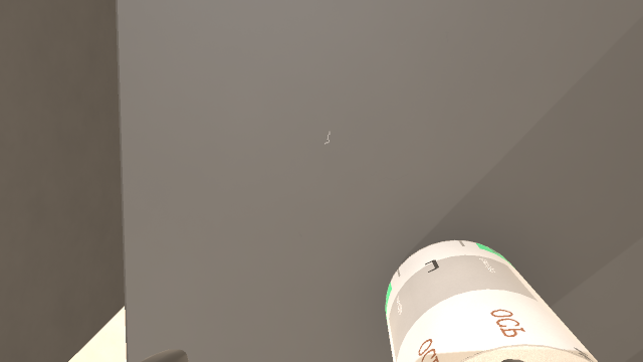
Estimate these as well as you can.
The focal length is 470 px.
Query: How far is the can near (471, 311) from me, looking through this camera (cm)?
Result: ~17.5 cm
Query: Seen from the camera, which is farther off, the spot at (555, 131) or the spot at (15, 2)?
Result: the spot at (15, 2)
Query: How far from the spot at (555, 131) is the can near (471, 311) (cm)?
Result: ~11.4 cm
